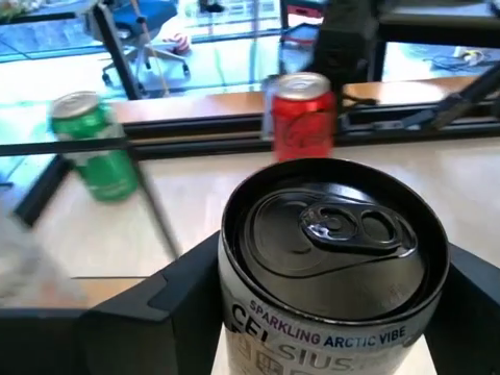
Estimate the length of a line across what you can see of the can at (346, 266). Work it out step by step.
True span ≈ 5.2 cm
Edges: (219, 266), (448, 266)
Span in the image = 448 - 219 = 229 px
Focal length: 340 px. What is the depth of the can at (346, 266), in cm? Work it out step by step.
Depth = focal length · true span / span in the image = 340 · 5.2 / 229 = 7.7 cm
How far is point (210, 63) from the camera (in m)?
2.70
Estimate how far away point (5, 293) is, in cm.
16.1
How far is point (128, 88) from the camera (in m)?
2.00
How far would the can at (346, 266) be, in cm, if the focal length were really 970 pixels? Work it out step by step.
Depth = focal length · true span / span in the image = 970 · 5.2 / 229 = 22.0 cm
